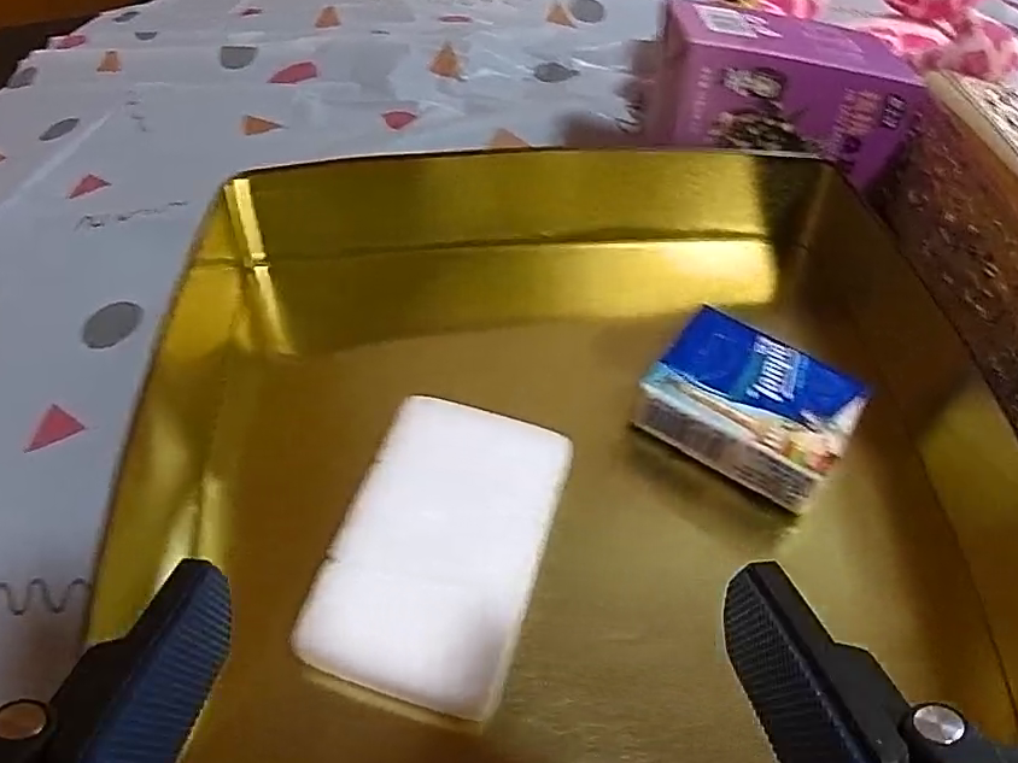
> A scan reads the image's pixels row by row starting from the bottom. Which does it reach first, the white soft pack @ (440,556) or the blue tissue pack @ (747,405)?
the white soft pack
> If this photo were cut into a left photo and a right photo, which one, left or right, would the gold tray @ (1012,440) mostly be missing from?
left
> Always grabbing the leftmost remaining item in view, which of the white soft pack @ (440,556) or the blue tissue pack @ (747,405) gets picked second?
the blue tissue pack
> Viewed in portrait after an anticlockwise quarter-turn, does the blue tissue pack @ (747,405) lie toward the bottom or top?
top
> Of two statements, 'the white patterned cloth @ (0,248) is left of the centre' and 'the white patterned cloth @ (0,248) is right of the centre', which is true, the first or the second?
the first
